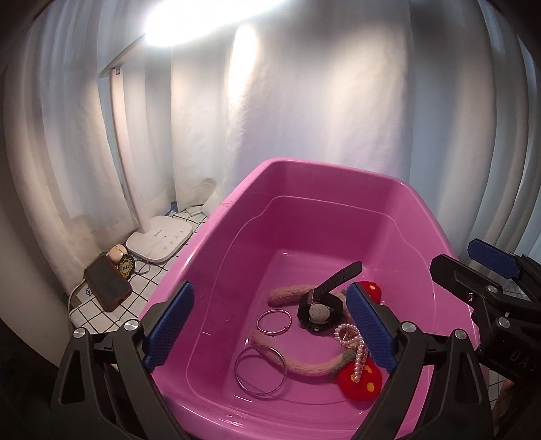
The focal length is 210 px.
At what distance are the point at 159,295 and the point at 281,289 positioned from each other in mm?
230

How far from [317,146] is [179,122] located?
300mm

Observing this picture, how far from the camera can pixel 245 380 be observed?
0.219 m

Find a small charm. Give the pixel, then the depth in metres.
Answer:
[125, 266], 0.356 metres

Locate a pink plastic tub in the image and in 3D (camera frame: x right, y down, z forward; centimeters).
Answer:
(234, 217), at (-4.0, -1.0, 22.4)

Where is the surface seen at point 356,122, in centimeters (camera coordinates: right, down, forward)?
(14.1, -17.2, 29.0)

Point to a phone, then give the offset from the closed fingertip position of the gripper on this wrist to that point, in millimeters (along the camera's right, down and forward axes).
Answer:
[109,283], offset (-330, 81, 186)

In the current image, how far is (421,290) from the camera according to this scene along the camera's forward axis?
185 mm

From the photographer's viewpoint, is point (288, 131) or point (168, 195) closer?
point (288, 131)

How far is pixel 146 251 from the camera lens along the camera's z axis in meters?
0.386

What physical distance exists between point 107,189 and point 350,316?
50.4 centimetres

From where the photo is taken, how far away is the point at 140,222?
1.346 ft

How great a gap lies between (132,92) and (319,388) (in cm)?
60.1

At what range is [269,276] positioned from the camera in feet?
1.205

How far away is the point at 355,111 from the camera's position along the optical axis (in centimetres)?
28.1

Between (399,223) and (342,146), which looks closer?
(399,223)

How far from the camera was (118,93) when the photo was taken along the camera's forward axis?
0.790 ft

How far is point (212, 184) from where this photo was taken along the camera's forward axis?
52.5 cm

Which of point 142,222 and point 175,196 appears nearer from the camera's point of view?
point 142,222

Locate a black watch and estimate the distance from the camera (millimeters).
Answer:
[320, 312], 281 millimeters

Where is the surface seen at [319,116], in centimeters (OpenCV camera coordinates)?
(9.2, -20.8, 34.4)
